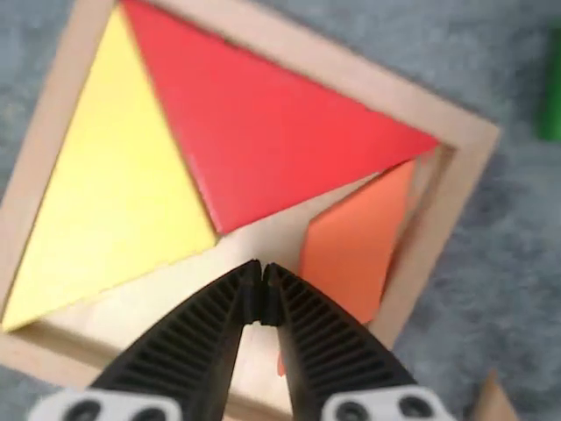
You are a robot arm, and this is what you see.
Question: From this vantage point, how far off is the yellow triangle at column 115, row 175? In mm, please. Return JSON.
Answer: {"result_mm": 113}

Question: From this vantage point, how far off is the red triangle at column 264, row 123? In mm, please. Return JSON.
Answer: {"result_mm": 111}

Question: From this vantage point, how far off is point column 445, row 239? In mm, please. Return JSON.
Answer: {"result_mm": 118}

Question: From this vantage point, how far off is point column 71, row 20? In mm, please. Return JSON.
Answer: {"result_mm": 105}

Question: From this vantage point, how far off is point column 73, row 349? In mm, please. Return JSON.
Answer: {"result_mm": 122}

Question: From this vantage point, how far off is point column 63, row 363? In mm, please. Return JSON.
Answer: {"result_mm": 119}

